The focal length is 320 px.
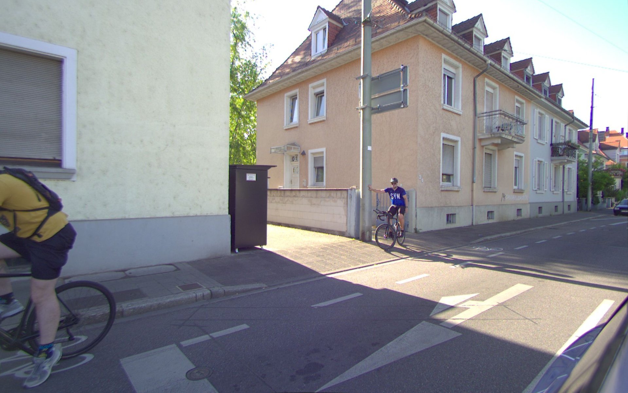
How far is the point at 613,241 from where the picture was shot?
1089cm

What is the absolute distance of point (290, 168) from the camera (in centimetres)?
1860

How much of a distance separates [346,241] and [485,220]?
1005 cm

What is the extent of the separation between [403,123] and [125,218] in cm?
1016

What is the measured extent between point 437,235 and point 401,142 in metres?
3.67

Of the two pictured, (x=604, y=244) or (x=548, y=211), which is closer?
(x=604, y=244)

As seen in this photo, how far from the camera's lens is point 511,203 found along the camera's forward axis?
59.9ft

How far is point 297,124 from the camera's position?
57.5 ft

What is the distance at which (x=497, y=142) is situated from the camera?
16.9 meters

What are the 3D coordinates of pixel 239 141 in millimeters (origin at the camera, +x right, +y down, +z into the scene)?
(-6819, -4833, 29411)

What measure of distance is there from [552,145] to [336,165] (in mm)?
18033

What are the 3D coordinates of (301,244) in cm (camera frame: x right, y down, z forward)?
(-34, 120, 847)

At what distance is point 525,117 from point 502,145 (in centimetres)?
439

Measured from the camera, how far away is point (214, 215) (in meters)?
6.93

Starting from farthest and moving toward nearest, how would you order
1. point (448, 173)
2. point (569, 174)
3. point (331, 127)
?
point (569, 174) > point (331, 127) > point (448, 173)

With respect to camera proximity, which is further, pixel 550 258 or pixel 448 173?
pixel 448 173

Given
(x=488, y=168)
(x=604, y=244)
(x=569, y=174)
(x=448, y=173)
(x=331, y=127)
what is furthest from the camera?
(x=569, y=174)

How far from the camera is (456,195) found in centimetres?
1410

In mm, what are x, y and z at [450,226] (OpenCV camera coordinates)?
(5682, 1195, 13672)

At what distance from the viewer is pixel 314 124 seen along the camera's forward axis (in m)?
16.5

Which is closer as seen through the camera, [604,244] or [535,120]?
[604,244]

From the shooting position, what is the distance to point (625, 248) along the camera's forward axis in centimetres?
944

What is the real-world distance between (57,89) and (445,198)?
12.8 metres
